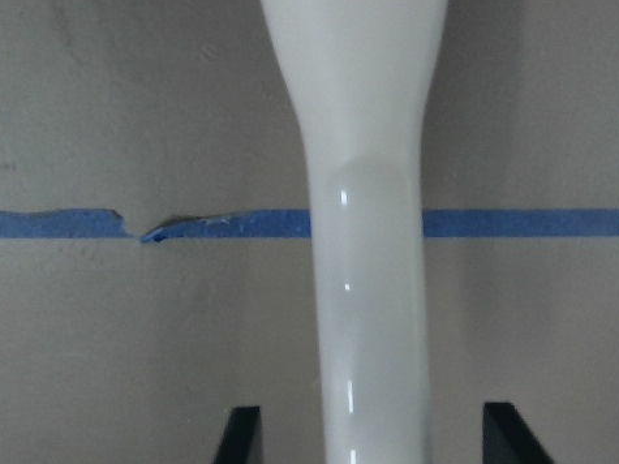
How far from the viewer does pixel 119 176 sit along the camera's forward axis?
180 mm

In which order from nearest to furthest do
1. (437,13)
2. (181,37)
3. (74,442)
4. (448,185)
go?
(437,13) < (181,37) < (448,185) < (74,442)

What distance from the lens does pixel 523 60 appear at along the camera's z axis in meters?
0.166

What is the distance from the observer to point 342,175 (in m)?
0.127

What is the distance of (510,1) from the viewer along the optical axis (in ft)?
0.521

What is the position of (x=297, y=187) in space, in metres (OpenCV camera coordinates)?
(-0.004, -0.014, 0.183)

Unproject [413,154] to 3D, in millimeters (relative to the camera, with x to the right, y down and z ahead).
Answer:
(23, -17, 130)

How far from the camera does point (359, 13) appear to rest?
0.116 metres

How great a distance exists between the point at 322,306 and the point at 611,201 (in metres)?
0.108

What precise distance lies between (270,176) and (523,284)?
92 millimetres

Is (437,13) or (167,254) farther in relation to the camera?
(167,254)

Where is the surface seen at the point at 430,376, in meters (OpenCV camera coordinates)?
(0.044, 0.052, 0.218)

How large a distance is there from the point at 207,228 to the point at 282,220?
2.3 cm

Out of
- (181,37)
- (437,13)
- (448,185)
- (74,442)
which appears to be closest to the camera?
(437,13)

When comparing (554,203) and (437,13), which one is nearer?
(437,13)

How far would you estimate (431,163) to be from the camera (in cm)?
17.9

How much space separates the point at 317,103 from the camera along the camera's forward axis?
12.4 cm

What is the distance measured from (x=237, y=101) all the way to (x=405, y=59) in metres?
0.064

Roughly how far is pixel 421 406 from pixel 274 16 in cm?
9.1

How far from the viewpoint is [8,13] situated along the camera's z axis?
0.520 feet

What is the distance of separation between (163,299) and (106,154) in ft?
0.168

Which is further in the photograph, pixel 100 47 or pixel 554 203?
pixel 554 203

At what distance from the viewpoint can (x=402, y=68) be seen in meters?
0.121
